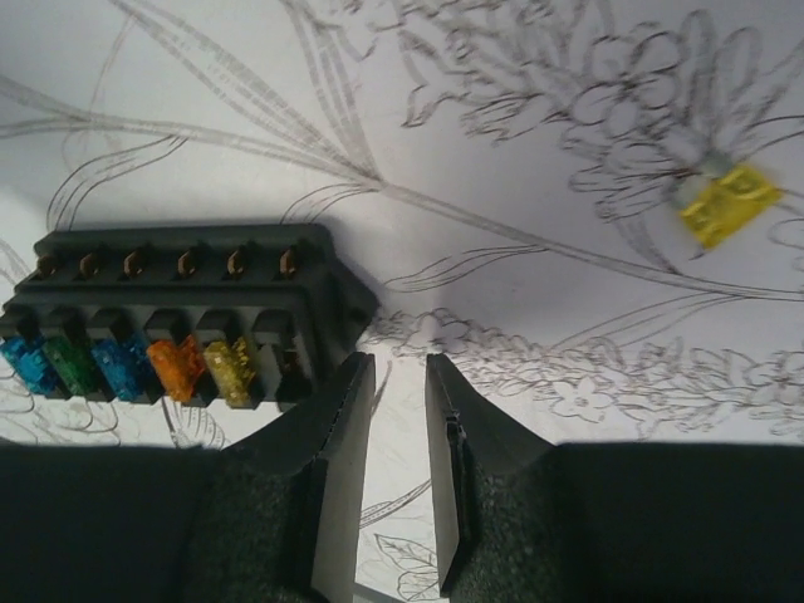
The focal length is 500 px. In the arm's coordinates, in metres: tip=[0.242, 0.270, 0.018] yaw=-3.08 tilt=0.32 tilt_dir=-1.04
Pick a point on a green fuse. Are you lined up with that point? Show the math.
Green fuse: at (70, 358)
Going straight down, the gripper lands at: (393, 341)
Gap right in the image ~ -0.083 m
Gap up in the image ~ 0.011 m (measured in the arm's xy plane; from this camera angle, the point appears below the landing spot)
Image right, in the arm's axes = (cos(yaw), sin(yaw)) = (cos(-3.08), sin(-3.08)) = (-0.998, -0.062)
Image up, in the arm's axes = (-sin(yaw), cos(yaw)) = (0.062, -0.998)
Move = gap right * image right + gap up * image up = -0.083 * (-0.998, -0.062) + 0.011 * (0.062, -0.998) = (0.084, -0.006) m
Goal = tip + move = (0.242, 0.270) + (0.084, -0.006) = (0.326, 0.264) m
Distance to move = sqrt(0.084**2 + (-0.006)**2) = 0.084 m
Lined up (within 0.02 m)? 0.084 >= 0.02, so no
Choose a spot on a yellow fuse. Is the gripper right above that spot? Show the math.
Yellow fuse: at (230, 367)
Going straight down, the gripper lands at: (393, 341)
Gap right in the image ~ -0.035 m
Gap up in the image ~ 0.014 m (measured in the arm's xy plane; from this camera angle, the point appears below the landing spot)
Image right, in the arm's axes = (cos(yaw), sin(yaw)) = (cos(-3.08), sin(-3.08)) = (-0.998, -0.062)
Image up, in the arm's axes = (-sin(yaw), cos(yaw)) = (0.062, -0.998)
Move = gap right * image right + gap up * image up = -0.035 * (-0.998, -0.062) + 0.014 * (0.062, -0.998) = (0.036, -0.012) m
Goal = tip + move = (0.242, 0.270) + (0.036, -0.012) = (0.278, 0.258) m
Distance to move = sqrt(0.036**2 + (-0.012)**2) = 0.038 m
Lined up (within 0.02 m)? 0.038 >= 0.02, so no
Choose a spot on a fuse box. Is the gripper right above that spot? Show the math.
Fuse box: at (241, 314)
Going straight down, the gripper lands at: (393, 341)
Gap right in the image ~ -0.033 m
Gap up in the image ~ 0.026 m
Image right, in the arm's axes = (cos(yaw), sin(yaw)) = (cos(-3.08), sin(-3.08)) = (-0.998, -0.062)
Image up, in the arm's axes = (-sin(yaw), cos(yaw)) = (0.062, -0.998)
Move = gap right * image right + gap up * image up = -0.033 * (-0.998, -0.062) + 0.026 * (0.062, -0.998) = (0.035, -0.024) m
Goal = tip + move = (0.242, 0.270) + (0.035, -0.024) = (0.277, 0.246) m
Distance to move = sqrt(0.035**2 + (-0.024)**2) = 0.042 m
Lined up (within 0.02 m)? 0.042 >= 0.02, so no
